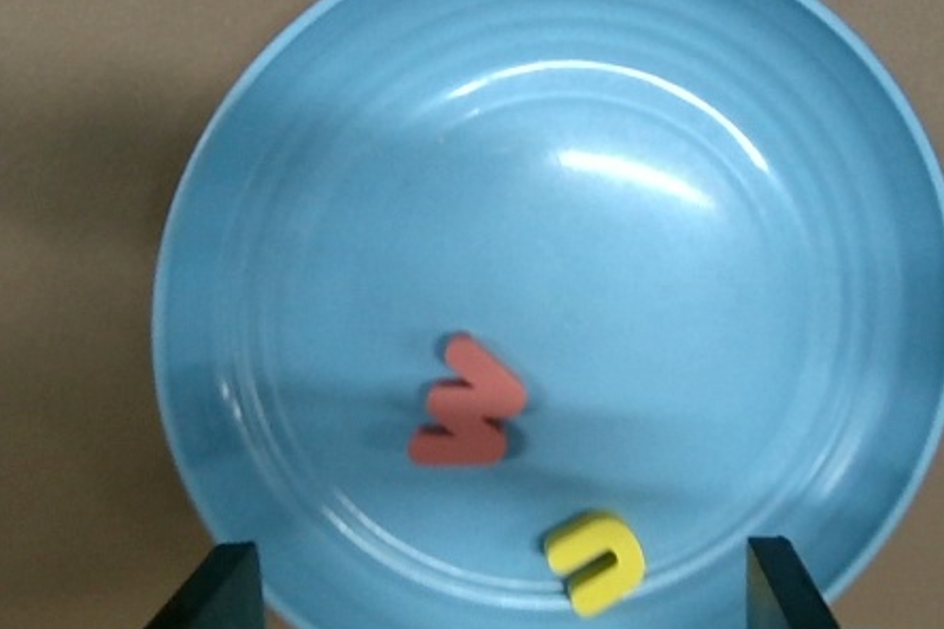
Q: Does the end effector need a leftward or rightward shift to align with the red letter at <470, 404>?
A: Left.
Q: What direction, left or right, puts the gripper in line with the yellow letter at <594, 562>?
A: Right.
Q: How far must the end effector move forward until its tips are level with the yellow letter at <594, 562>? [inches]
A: Roughly 2.2 in.
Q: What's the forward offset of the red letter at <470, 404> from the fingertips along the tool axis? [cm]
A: Roughly 4.9 cm.
